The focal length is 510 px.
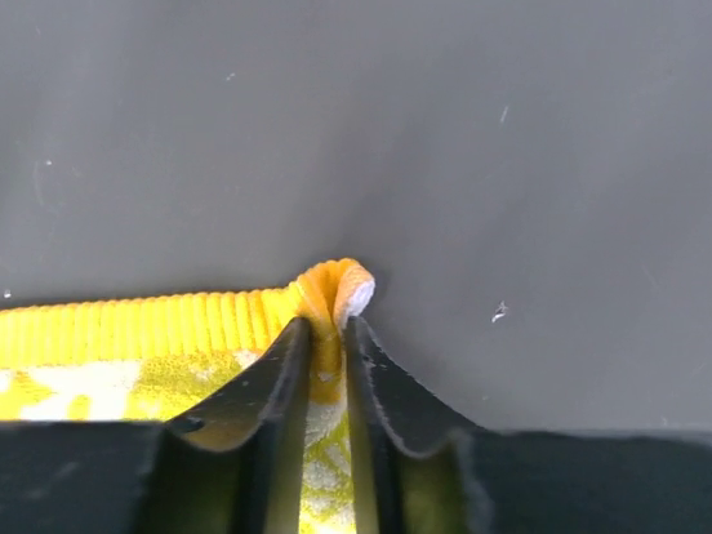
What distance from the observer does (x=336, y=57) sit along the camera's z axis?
141mm

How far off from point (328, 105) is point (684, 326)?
0.417ft

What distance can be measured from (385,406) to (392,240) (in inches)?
2.96

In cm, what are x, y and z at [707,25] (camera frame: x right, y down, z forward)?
(9.6, -6.6, 13.9)

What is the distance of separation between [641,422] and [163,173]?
0.168 m

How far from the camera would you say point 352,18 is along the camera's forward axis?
0.139m

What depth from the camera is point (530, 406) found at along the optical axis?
162 millimetres

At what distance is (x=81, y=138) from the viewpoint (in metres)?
0.146

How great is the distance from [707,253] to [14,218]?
210 millimetres

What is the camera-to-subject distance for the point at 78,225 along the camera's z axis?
0.495 feet

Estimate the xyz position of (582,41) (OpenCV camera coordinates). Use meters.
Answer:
(0.063, -0.063, 0.140)

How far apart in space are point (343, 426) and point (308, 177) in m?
0.074

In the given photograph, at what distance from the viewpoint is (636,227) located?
0.494 feet

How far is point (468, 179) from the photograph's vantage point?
0.486 feet

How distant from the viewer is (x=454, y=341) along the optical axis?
0.158 m

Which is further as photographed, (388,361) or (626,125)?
(626,125)

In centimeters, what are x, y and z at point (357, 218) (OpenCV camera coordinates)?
(0.1, -1.4, 15.0)

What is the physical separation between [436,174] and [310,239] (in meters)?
0.042

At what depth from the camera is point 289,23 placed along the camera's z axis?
13.9 centimetres

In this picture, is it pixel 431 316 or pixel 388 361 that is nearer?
pixel 388 361
